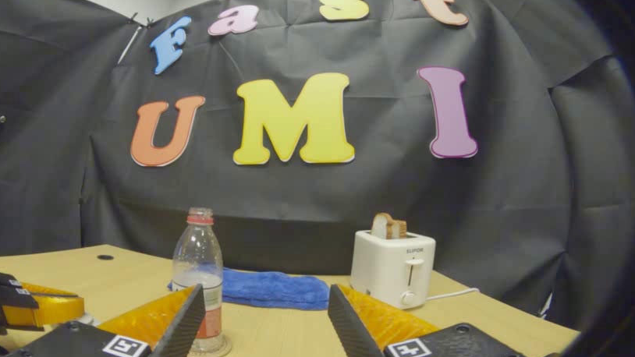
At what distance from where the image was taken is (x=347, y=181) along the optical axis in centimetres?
69.7

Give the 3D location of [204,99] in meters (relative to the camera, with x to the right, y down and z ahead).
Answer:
(-0.426, -0.355, 0.864)

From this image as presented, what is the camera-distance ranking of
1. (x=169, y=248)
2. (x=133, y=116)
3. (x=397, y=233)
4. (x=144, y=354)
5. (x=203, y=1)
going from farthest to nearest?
(x=203, y=1) > (x=133, y=116) > (x=169, y=248) > (x=397, y=233) > (x=144, y=354)

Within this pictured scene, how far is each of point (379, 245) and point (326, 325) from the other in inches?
7.73

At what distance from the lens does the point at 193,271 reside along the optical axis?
24.0cm

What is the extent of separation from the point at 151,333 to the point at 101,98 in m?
1.519

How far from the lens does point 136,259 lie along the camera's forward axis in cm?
63.2

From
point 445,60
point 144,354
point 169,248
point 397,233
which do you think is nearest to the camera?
point 144,354

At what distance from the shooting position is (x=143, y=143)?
86.4 cm

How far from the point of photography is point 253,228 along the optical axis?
0.728m

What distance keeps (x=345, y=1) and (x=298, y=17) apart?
0.236m

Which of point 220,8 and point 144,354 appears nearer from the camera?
point 144,354

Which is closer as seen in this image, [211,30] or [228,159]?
[228,159]

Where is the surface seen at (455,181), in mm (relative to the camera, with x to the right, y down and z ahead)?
(391, 8, 633)

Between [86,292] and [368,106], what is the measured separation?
0.906 metres

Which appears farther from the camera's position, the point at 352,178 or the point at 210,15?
the point at 210,15

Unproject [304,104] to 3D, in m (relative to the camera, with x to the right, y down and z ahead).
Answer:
(-0.034, -0.260, 0.756)

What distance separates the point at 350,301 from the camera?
0.123 meters

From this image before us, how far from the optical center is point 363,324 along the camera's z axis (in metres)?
0.098

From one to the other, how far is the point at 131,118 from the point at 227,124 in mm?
583

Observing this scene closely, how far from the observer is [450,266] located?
2.077 ft

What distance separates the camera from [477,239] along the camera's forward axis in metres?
0.597

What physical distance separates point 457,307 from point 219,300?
46.0 cm
